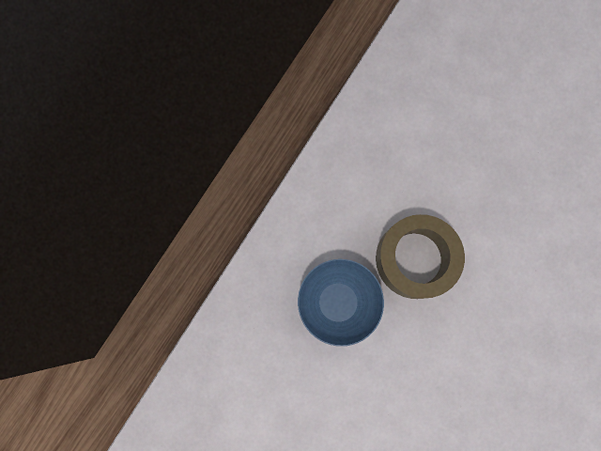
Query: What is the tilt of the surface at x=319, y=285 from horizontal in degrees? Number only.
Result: 41
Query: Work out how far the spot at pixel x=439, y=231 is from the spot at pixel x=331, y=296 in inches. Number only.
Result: 7
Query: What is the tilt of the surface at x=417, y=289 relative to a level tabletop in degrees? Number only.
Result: 0
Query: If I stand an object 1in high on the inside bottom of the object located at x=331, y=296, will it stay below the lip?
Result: yes
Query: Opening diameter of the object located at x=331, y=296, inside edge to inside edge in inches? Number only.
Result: 4
